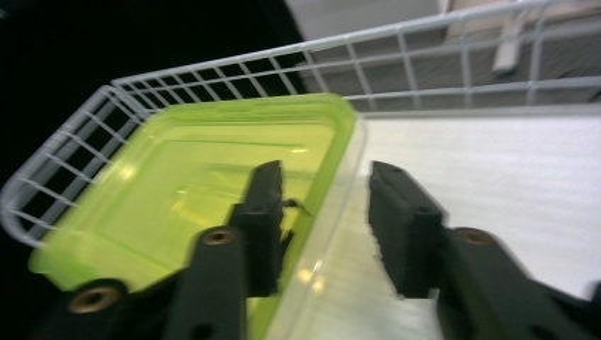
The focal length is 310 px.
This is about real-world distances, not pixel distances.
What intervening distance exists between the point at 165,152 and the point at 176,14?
123.4 centimetres

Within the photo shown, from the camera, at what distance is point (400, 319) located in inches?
4.41

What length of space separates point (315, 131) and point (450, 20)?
2.78 inches

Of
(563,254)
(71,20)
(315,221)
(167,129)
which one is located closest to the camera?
(315,221)

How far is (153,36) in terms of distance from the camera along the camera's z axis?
3.772ft

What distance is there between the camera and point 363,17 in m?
1.595

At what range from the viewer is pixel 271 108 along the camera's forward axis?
148mm

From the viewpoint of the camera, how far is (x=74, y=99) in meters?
0.994

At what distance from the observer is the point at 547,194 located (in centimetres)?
11.5

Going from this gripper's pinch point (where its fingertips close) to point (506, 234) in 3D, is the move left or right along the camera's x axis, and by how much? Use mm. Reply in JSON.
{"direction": "right", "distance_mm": 68}

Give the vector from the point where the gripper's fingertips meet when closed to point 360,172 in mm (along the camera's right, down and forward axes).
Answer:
(23, -5, 48)

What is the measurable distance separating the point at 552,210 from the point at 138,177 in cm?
20.4

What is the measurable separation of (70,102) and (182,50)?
0.457 metres

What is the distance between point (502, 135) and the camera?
0.137 meters

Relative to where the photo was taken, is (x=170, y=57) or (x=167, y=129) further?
(x=170, y=57)

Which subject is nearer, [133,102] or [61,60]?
[133,102]

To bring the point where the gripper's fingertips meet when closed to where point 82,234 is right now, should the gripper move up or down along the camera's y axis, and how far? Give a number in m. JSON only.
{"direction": "down", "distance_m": 0.029}

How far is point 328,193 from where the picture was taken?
0.101m

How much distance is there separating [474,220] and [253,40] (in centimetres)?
130.4

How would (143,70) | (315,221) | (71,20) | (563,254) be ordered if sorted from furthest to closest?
1. (143,70)
2. (71,20)
3. (563,254)
4. (315,221)

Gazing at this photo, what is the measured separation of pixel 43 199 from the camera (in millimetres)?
850

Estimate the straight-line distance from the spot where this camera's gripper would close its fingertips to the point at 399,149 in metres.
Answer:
0.064

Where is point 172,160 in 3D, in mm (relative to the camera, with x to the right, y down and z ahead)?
(-76, -5, 184)

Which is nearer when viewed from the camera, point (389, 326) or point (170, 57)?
point (389, 326)

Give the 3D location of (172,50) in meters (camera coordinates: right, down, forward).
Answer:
(-0.507, -0.474, 1.218)

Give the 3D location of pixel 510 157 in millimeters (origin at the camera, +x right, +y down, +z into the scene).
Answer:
(89, -5, 129)

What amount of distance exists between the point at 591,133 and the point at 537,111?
21 millimetres
